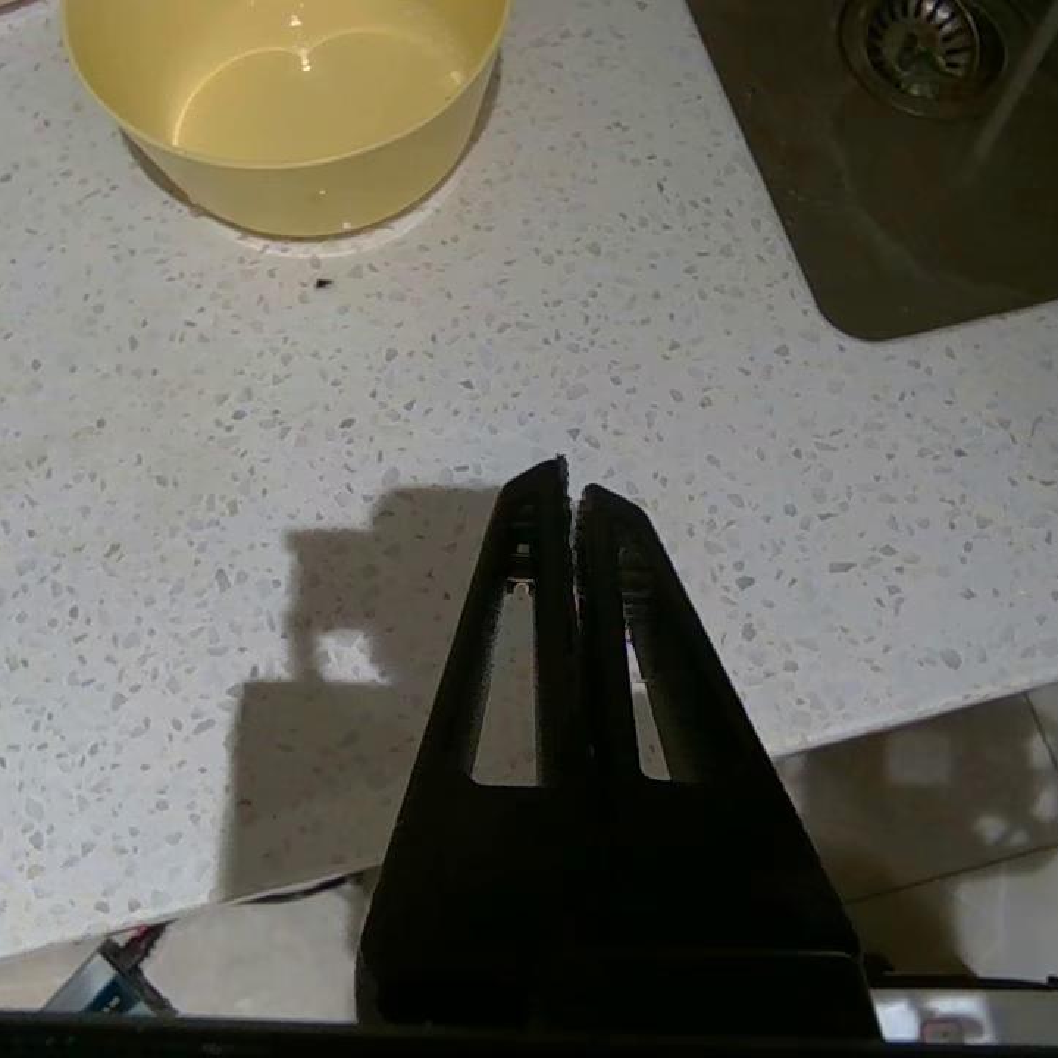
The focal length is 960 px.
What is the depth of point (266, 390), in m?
0.267
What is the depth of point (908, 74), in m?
0.291
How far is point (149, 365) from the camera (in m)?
0.271
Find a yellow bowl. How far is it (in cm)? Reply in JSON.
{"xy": [296, 105], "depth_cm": 29.5}
